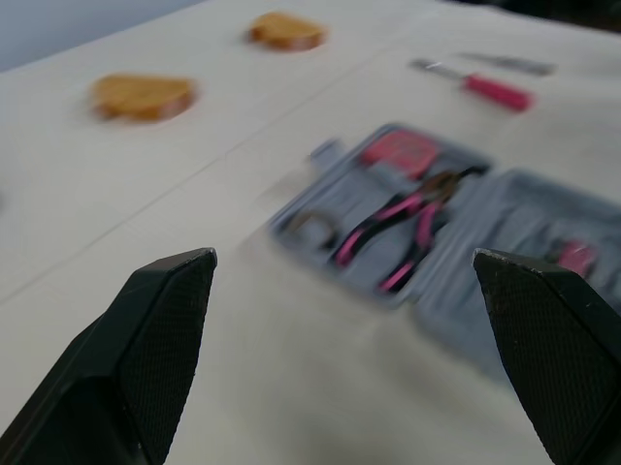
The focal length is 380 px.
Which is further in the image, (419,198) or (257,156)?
(257,156)

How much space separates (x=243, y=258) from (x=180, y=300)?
217 mm

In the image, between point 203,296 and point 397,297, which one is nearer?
point 203,296

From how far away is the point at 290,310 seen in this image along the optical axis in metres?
0.262

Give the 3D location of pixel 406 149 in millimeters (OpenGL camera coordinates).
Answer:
(90, 78, -365)

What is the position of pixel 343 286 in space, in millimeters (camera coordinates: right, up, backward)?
(23, -38, -271)

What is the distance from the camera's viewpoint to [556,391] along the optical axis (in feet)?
0.228

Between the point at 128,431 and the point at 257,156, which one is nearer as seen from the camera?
the point at 128,431

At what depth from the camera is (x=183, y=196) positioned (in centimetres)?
34.5

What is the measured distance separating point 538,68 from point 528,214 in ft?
1.088

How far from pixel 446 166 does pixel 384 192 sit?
7.9 cm

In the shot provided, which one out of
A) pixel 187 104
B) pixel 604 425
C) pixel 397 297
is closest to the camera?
pixel 604 425

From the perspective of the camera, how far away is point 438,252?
0.930 feet

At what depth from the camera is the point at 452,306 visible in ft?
0.845

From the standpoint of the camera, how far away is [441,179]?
1.132 feet

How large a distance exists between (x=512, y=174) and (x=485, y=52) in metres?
0.318

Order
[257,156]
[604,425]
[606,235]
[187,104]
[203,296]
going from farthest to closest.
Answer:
[187,104]
[257,156]
[606,235]
[203,296]
[604,425]

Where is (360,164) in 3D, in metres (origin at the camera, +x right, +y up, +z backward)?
(0.046, 0.063, -0.360)

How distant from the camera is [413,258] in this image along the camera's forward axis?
283 mm

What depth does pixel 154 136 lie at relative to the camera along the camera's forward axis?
41.3 cm

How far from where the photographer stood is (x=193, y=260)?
0.086 m

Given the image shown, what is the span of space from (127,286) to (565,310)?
0.080 meters

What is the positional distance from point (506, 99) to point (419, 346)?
0.356 m
